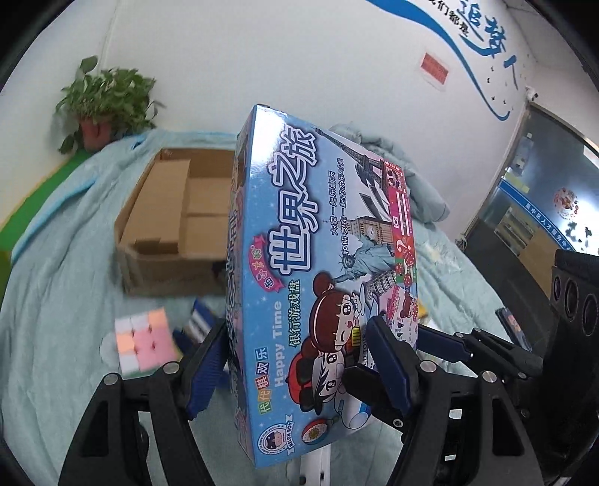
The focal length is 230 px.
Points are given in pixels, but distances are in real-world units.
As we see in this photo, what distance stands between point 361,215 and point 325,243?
0.034 m

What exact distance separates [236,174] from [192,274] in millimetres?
176

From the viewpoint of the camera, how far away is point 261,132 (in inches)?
4.01

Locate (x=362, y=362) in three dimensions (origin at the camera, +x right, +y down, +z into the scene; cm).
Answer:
(3.5, 5.7, 11.6)

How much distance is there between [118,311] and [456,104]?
1881 millimetres

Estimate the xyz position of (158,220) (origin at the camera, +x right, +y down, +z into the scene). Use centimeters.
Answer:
(-18.6, -5.2, 26.1)

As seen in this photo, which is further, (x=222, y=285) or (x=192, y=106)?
(x=192, y=106)

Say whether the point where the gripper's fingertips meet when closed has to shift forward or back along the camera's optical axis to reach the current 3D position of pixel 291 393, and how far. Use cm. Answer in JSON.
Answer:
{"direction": "back", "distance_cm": 3.8}

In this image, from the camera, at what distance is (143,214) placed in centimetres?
26.1

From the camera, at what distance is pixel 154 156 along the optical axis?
371 mm

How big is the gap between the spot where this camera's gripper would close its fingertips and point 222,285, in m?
0.173

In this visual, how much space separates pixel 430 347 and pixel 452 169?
187.8cm

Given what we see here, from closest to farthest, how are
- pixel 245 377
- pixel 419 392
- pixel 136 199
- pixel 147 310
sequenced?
pixel 419 392 → pixel 245 377 → pixel 147 310 → pixel 136 199

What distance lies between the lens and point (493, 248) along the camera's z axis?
1.855 m

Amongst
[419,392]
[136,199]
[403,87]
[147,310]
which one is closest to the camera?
[419,392]

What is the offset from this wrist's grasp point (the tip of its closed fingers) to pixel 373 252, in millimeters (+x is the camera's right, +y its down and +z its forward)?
(44, -39, 2)

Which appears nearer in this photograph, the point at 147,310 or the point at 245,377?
the point at 245,377

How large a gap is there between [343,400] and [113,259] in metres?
0.348

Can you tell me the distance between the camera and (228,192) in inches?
18.80

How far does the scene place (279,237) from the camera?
0.334 ft

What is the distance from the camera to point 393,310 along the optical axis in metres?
0.138

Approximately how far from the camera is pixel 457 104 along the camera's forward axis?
39.92 inches

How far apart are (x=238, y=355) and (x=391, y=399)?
0.215 ft

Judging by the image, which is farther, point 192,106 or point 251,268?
point 192,106

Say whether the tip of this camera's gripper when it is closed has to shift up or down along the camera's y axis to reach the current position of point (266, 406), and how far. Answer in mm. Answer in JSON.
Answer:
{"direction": "down", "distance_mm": 29}

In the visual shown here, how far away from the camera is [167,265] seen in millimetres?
223

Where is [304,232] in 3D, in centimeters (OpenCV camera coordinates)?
(0.2, -1.3, 10.9)
